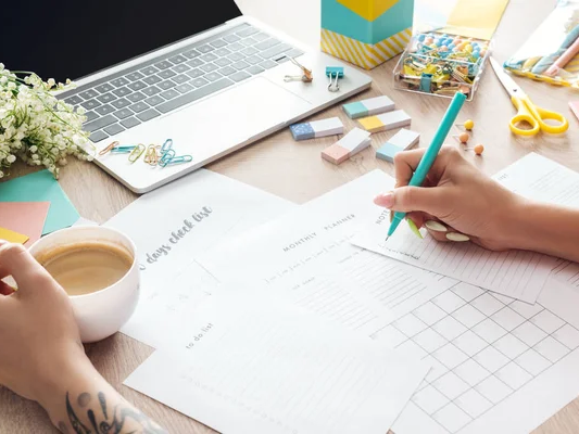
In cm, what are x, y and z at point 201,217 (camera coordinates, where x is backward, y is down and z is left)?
(-85, 0, 11)

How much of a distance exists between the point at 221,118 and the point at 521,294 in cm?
52

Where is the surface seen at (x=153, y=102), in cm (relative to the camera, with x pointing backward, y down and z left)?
(-105, -18, 21)

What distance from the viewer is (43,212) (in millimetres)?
872

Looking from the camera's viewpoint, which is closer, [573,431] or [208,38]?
[573,431]

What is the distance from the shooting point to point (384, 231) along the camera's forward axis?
82cm

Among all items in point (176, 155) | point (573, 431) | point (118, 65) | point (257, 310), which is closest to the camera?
point (573, 431)

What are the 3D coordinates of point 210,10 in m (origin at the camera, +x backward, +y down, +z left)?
(-1.20, -0.37, 0.14)

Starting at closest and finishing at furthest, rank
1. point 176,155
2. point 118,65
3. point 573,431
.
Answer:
point 573,431, point 176,155, point 118,65

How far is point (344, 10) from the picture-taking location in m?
1.11

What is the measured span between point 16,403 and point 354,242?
401 mm

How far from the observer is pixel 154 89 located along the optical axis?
107 centimetres

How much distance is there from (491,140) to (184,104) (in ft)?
1.54

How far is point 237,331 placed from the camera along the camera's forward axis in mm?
688

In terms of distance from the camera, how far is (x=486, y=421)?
600 mm

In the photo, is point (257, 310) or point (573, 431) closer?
point (573, 431)

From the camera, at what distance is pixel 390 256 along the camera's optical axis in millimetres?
780

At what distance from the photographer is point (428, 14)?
1273 millimetres

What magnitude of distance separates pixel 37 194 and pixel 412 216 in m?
0.50

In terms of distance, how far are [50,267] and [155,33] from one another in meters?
0.59

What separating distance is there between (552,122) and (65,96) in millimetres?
753

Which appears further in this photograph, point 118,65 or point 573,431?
point 118,65

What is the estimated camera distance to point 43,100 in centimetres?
92
